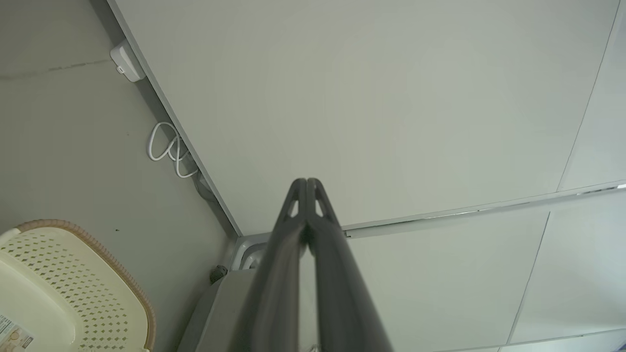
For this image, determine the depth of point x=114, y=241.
about 0.520 m
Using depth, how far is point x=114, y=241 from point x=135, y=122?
about 0.318 m
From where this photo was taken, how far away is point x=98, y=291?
about 0.378 m
